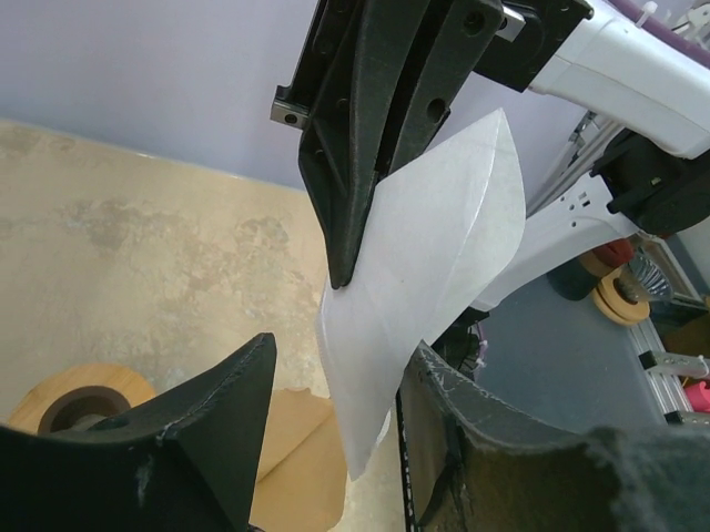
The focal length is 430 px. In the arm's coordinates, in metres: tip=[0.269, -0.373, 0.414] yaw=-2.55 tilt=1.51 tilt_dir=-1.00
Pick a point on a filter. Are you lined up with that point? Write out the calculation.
Filter: pixel (433, 299)
Going straight down, the gripper lands at: (227, 520)
Gap right in the picture ≈ 0.019 m
Gap up in the picture ≈ -0.003 m
Picture right, in the arm's axes = (cos(yaw), sin(yaw)) = (cos(-2.55), sin(-2.55)) = (-0.830, -0.558)
Picture up, in the arm's axes = (-sin(yaw), cos(yaw)) = (0.558, -0.830)
Move = gap right × picture right + gap up × picture up = 0.019 × (-0.830, -0.558) + (-0.003) × (0.558, -0.830) = (-0.017, -0.008) m
New position = tip + move = (0.269, -0.373) + (-0.017, -0.008) = (0.252, -0.381) m
Length of the move = √((-0.017)² + (-0.008)²) = 0.019 m
Lined up (within 0.02 m)? 0.019 < 0.02, so yes
